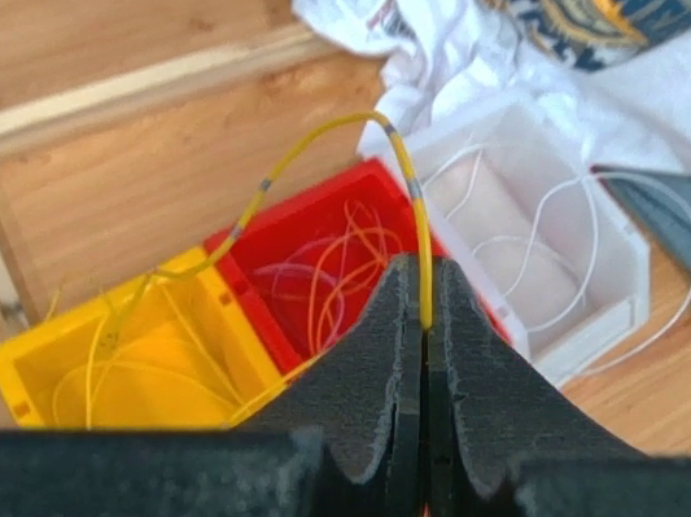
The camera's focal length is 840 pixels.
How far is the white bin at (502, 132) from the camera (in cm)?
55.4
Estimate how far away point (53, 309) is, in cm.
50.4
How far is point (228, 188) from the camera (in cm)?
56.8
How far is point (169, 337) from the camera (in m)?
0.511
